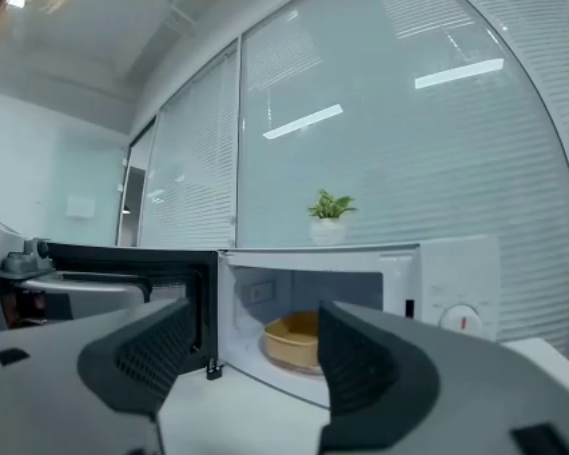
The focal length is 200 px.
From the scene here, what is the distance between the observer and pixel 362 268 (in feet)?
0.826

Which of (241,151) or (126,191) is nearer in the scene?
(241,151)

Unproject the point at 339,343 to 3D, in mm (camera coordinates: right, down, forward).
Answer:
(24, 49, 81)

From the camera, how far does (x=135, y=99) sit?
2.003 metres

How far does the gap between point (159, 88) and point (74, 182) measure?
1.407 m

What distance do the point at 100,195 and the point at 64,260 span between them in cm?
231.0

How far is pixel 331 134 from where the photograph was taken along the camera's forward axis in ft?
1.985

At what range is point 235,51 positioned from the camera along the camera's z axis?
96.3 cm

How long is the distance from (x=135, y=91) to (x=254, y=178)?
9.531ft

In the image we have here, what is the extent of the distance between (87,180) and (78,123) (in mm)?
754

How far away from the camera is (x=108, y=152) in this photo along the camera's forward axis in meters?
1.738

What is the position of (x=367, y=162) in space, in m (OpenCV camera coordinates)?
(0.239, -0.178, 0.542)

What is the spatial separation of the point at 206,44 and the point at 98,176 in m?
1.844

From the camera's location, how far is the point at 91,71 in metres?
1.429

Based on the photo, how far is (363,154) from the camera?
55.0cm

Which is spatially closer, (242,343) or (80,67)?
(242,343)

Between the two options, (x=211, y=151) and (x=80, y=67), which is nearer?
(x=211, y=151)

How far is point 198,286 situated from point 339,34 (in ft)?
3.231

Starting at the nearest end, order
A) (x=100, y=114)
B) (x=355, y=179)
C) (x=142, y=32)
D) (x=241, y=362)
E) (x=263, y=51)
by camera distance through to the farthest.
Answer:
(x=241, y=362) → (x=355, y=179) → (x=263, y=51) → (x=142, y=32) → (x=100, y=114)

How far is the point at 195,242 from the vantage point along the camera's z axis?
93.2cm

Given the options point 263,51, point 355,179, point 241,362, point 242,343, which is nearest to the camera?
point 241,362

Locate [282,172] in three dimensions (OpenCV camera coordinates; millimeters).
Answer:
(-4, -192, 695)

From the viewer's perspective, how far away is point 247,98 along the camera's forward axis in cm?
83.6
